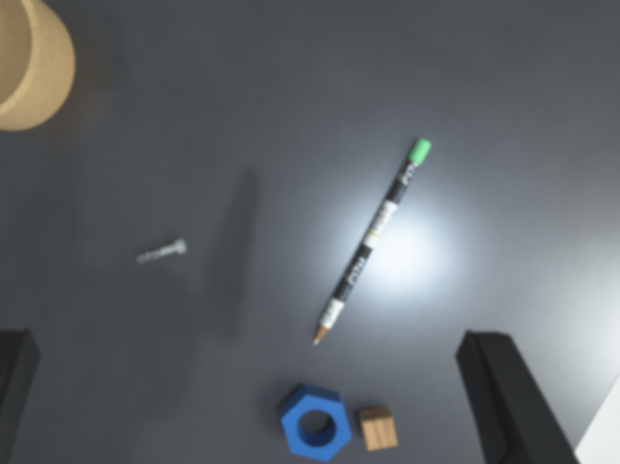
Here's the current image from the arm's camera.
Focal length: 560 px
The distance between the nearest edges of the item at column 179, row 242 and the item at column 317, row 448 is 115 mm.
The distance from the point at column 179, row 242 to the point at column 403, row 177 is 142 mm.
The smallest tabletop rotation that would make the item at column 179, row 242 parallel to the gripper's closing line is 18 degrees.
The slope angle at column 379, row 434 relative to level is 0 degrees.
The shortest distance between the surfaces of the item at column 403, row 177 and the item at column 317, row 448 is 27 mm.
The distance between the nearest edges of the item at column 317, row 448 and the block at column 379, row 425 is 8 mm.
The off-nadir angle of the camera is 5 degrees.
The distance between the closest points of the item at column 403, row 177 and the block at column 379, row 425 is 53 mm.
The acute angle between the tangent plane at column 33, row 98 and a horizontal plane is 87 degrees.
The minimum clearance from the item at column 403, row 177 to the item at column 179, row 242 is 95 mm.
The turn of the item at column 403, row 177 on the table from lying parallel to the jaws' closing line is 63 degrees.
